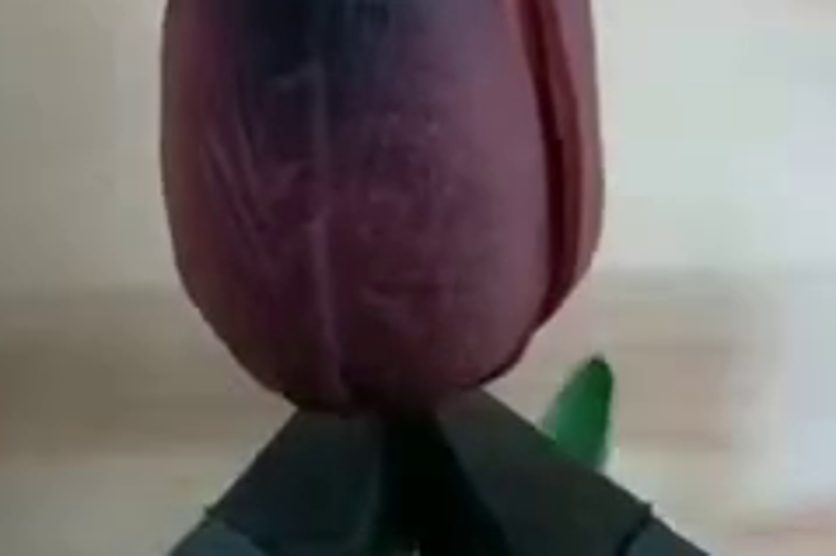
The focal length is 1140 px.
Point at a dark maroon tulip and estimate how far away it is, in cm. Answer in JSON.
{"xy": [372, 106], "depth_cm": 7.6}
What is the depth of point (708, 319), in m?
0.18
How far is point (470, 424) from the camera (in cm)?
9.0
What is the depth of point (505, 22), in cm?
8.0
